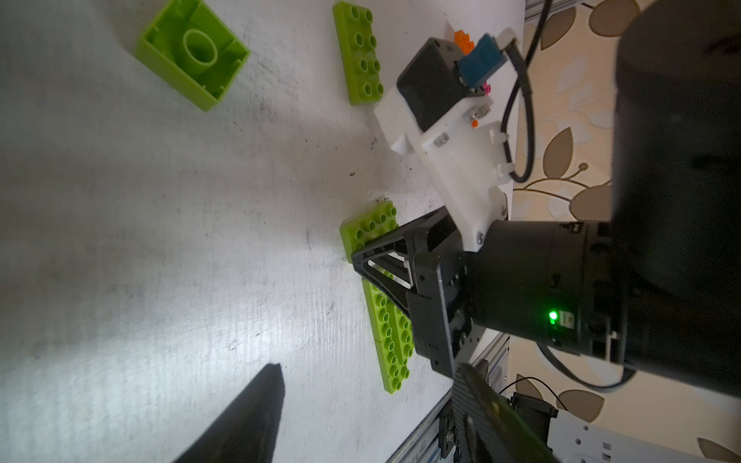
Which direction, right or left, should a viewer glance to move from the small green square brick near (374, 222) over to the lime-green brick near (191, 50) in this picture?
Left.
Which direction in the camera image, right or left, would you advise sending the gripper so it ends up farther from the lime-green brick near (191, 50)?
Right.
